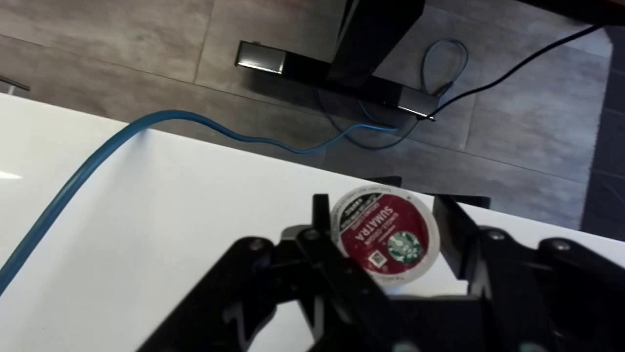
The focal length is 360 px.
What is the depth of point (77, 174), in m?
0.243
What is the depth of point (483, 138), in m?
1.355
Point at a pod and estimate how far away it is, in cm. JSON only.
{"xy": [385, 237], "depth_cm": 15.6}
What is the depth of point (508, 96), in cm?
137.2
